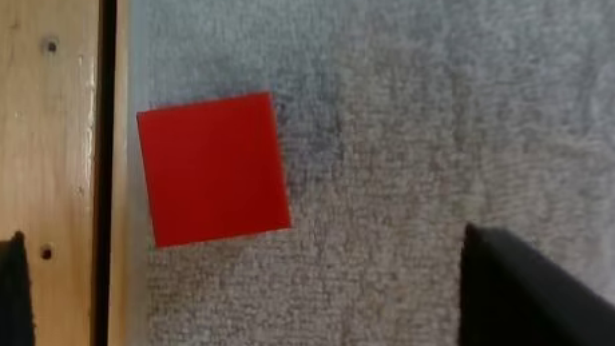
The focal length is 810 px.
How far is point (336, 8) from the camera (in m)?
0.273
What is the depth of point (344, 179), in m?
0.268
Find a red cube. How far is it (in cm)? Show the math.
Pixel: (214, 170)
Endpoints: (203, 101), (224, 239)
Size in the image = sqrt((224 - 203)^2 + (239 - 101)^2) = 140 px
Actual size: about 3.9 cm
Distance = focal length * actual size / size in the image = 810 * 3.9 / 140 = 22.6 cm
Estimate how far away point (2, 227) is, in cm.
27.3
